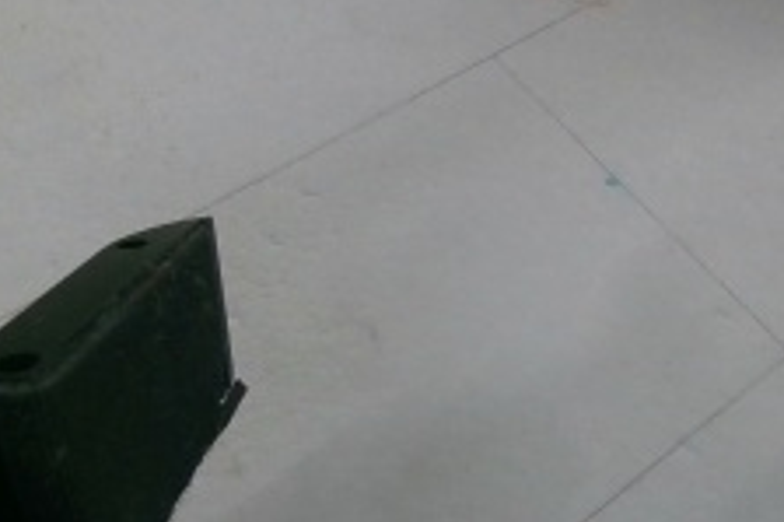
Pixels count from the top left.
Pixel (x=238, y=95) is 0.0 cm above the tabletop.
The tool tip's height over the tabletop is 3.3 cm.
